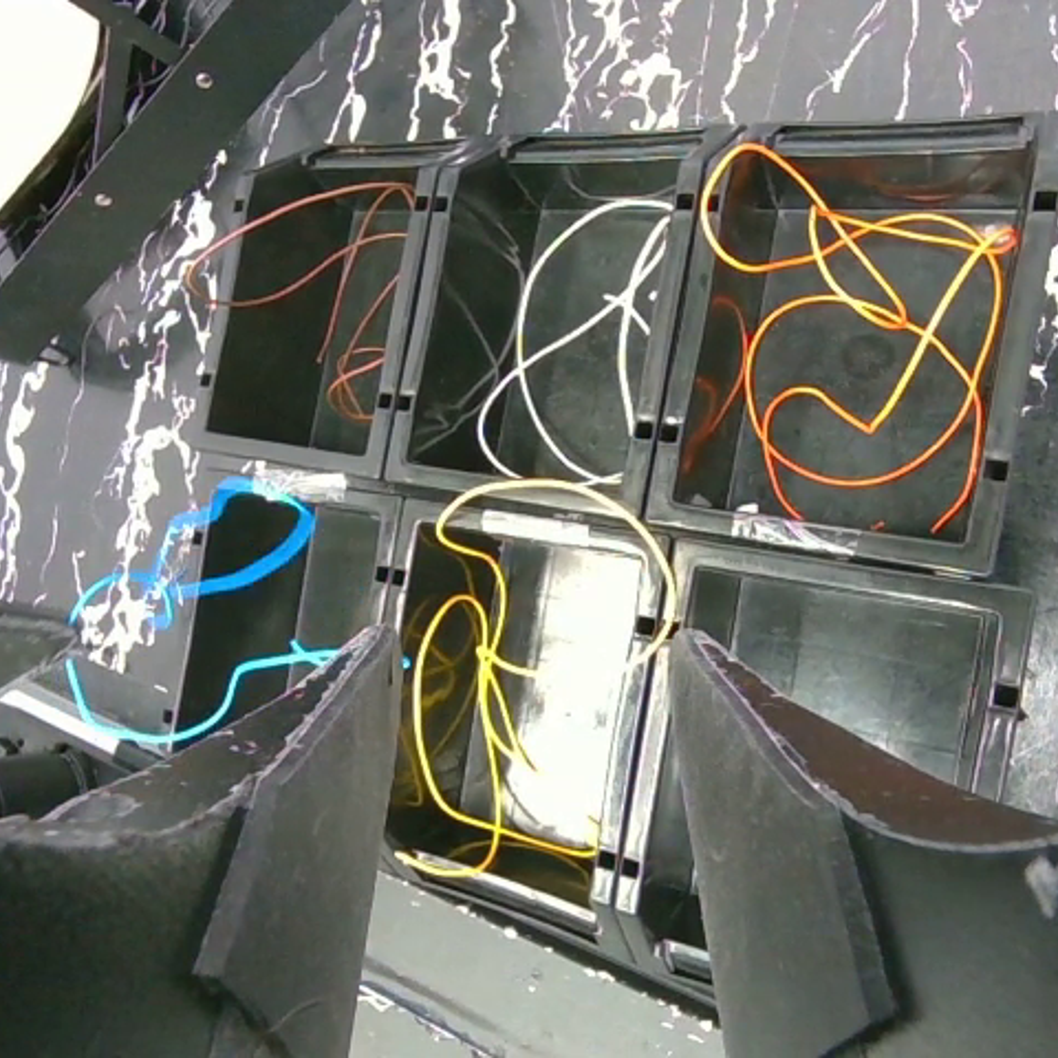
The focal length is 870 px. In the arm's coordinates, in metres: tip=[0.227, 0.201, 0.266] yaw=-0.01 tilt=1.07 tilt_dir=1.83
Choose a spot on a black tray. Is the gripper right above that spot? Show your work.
Black tray: at (992, 170)
Where the gripper would land: (798, 654)
Error right in the picture ~ 0.087 m
Error up in the picture ~ 0.181 m
Picture right, in the arm's axes = (cos(yaw), sin(yaw)) = (cos(-0.01), sin(-0.01)) = (1.000, -0.010)
Picture up, in the arm's axes = (-sin(yaw), cos(yaw)) = (0.010, 1.000)
Move = error right * picture right + error up * picture up = 0.087 * (1.000, -0.010) + 0.181 * (0.010, 1.000) = (0.089, 0.180) m
Target = tip + move = (0.227, 0.201) + (0.089, 0.180) = (0.316, 0.381) m
Length of the move = sqrt(0.089**2 + 0.180**2) = 0.201 m
Lined up (within 0.02 m)? 0.201 >= 0.02, so no
